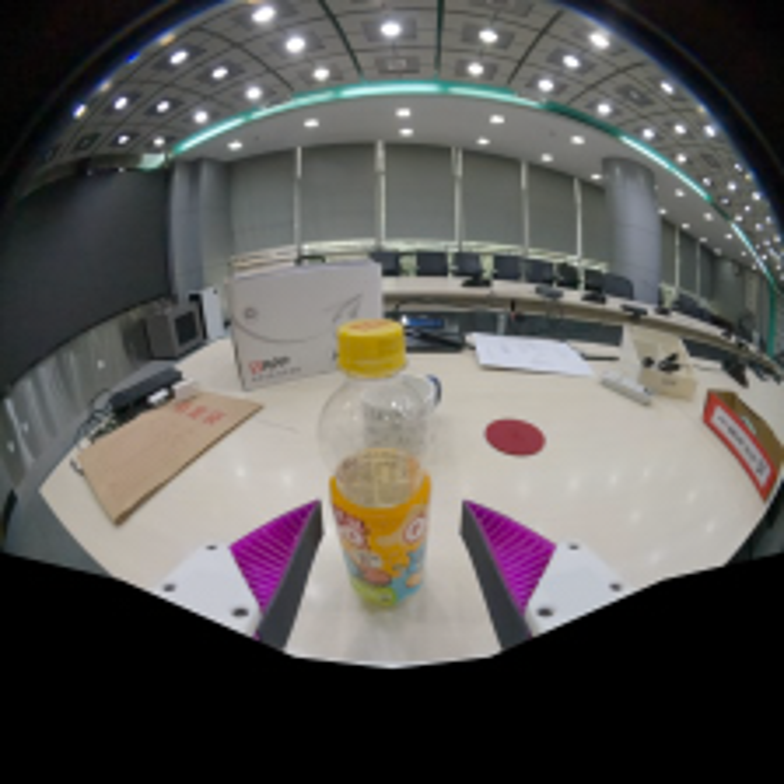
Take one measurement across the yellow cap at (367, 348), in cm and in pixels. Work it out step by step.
Physical span ≈ 2.8 cm
Edges: (337, 348), (404, 348)
Span in the image = 404 - 337 = 67 px
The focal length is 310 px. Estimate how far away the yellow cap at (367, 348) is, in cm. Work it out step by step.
Depth = focal length · physical span / span in the image = 310 · 2.8 / 67 = 13.0 cm
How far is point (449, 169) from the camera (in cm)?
421.5
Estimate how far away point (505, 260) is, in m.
4.59
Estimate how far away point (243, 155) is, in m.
3.49
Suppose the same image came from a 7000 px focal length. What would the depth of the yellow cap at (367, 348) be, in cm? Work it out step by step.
Depth = focal length · physical span / span in the image = 7000 · 2.8 / 67 = 292.5 cm
